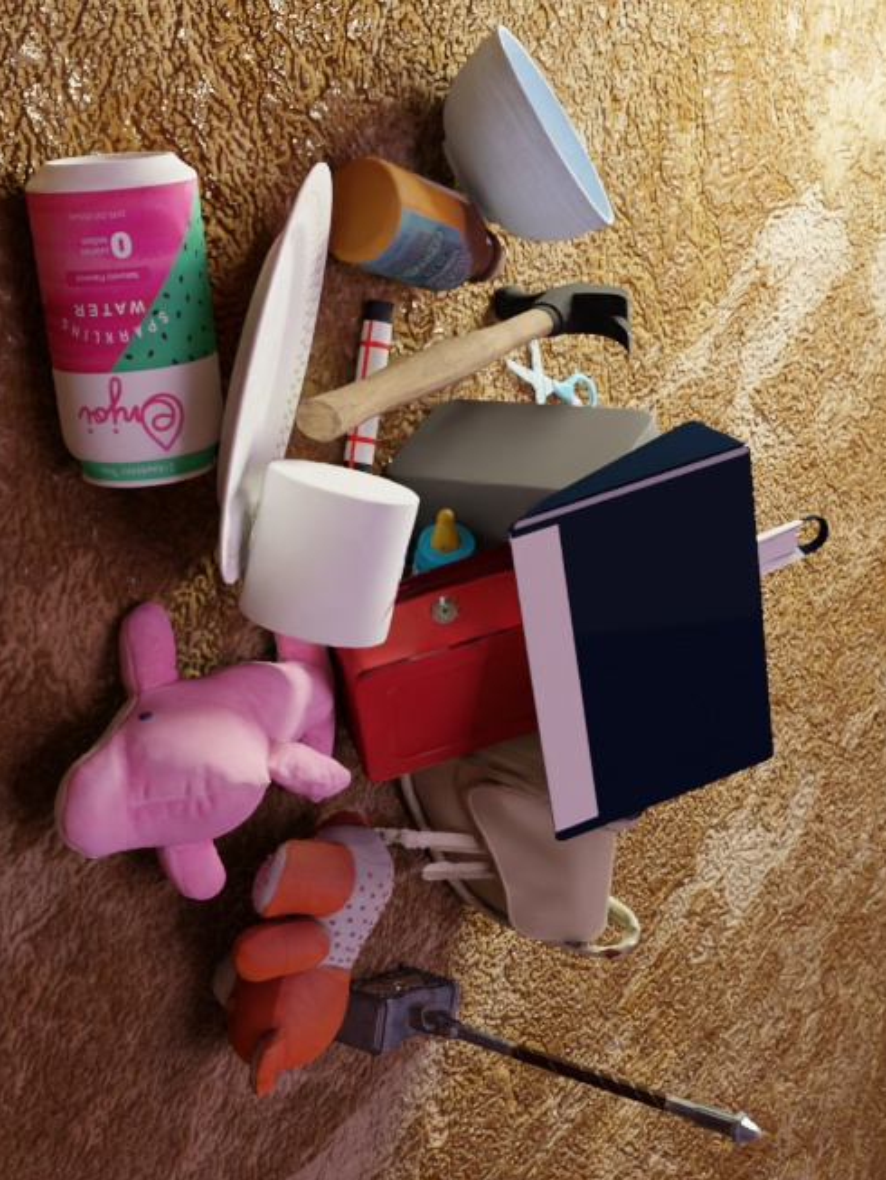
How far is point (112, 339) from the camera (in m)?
0.842
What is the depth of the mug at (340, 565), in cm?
100.7
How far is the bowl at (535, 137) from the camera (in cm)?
114.1
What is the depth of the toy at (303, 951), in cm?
108.3
